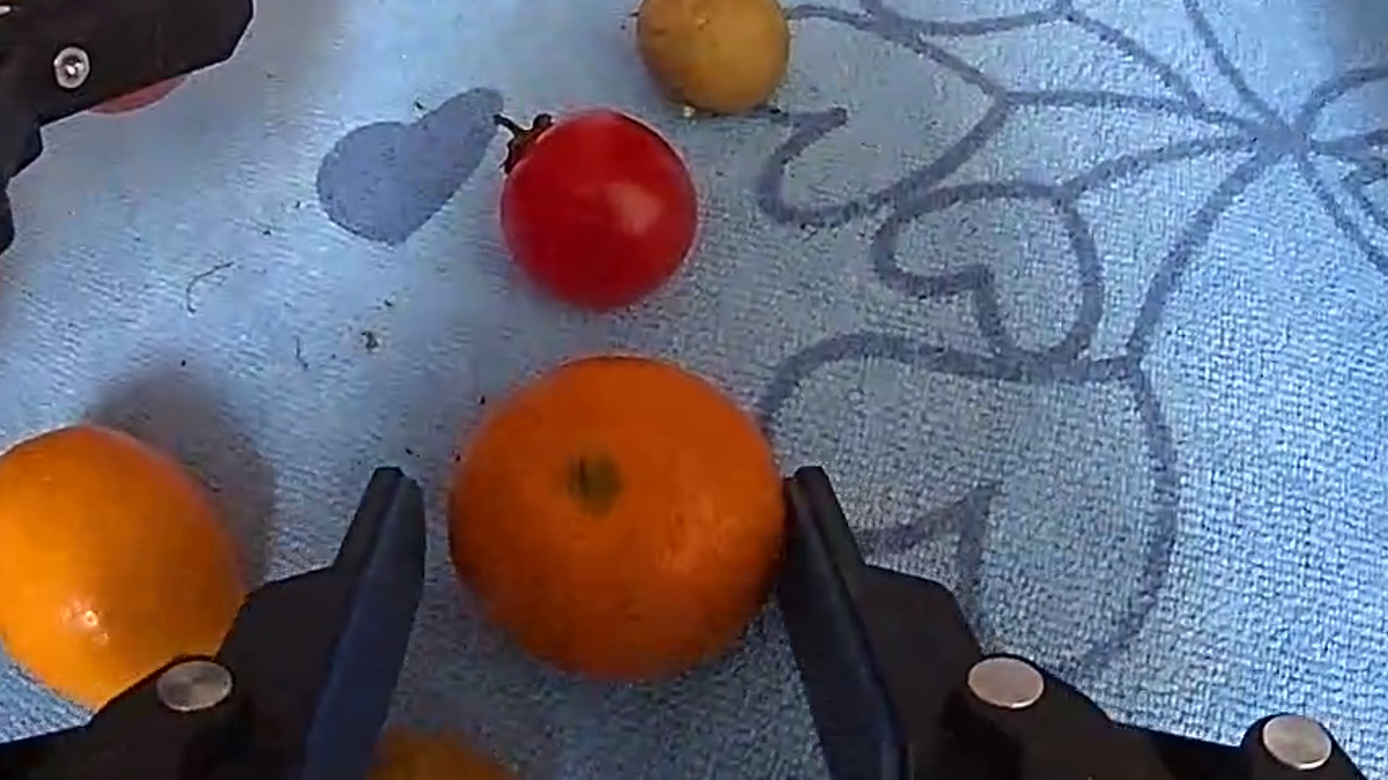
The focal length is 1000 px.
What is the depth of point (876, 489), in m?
0.128
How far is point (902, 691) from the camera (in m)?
0.078
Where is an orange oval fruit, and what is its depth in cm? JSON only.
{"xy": [615, 504], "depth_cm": 10.3}
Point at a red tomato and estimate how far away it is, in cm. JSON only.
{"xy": [597, 189], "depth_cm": 14.1}
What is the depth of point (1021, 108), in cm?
16.2
